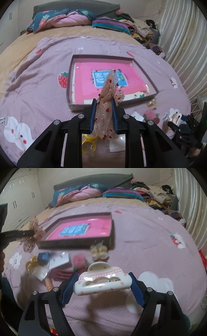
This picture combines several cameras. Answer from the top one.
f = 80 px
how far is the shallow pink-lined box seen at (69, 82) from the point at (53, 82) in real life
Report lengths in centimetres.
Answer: Estimated: 6.7 centimetres.
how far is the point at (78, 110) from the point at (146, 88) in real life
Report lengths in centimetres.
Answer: Estimated: 27.5 centimetres.
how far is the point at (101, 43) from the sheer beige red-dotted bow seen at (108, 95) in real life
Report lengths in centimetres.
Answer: Estimated: 49.7 centimetres.
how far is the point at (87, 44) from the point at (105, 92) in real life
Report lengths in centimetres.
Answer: Estimated: 42.5 centimetres.
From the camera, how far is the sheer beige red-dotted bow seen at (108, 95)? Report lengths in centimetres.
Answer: It's roughly 11.9 centimetres from the lens.
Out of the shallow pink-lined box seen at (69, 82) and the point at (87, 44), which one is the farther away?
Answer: The point at (87, 44).
